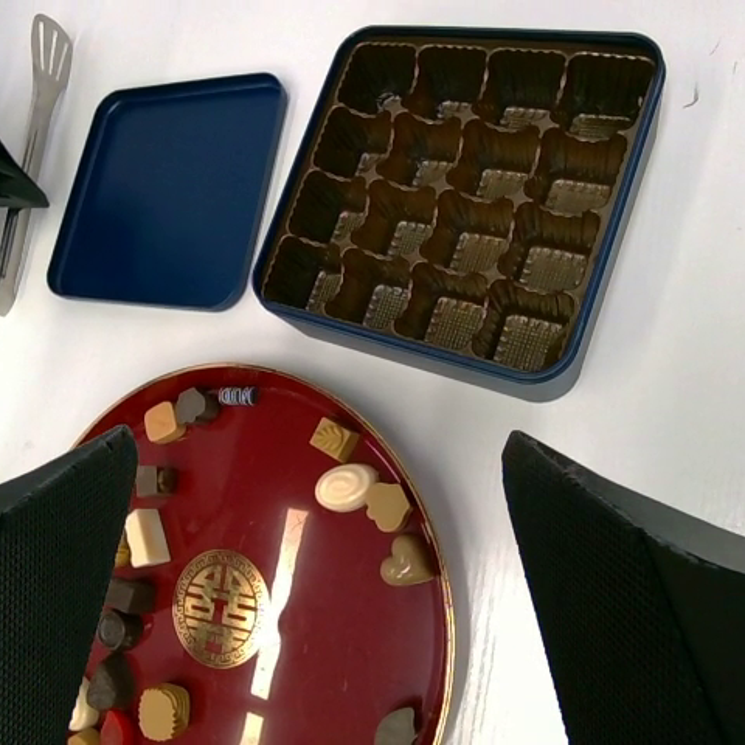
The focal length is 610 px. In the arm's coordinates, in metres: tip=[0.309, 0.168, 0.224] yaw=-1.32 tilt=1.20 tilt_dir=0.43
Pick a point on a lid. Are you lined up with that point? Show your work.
Lid: at (163, 194)
Spot straight below the gripper: (478, 503)
Offset right in the picture: about -0.229 m
Offset up in the picture: about 0.244 m
Picture right, in the arm's axes = (cos(yaw), sin(yaw)) = (cos(-1.32), sin(-1.32)) = (0.248, -0.969)
Picture up, in the arm's axes = (-sin(yaw), cos(yaw)) = (0.969, 0.248)
Move = offset right * picture right + offset up * picture up = -0.229 * (0.248, -0.969) + 0.244 * (0.969, 0.248) = (0.180, 0.282) m
New position = tip + move = (0.309, 0.168) + (0.180, 0.282) = (0.489, 0.450) m
Distance to move = sqrt(0.180^2 + 0.282^2) = 0.335 m
Lined up (within 0.02 m)? 0.335 >= 0.02, so no
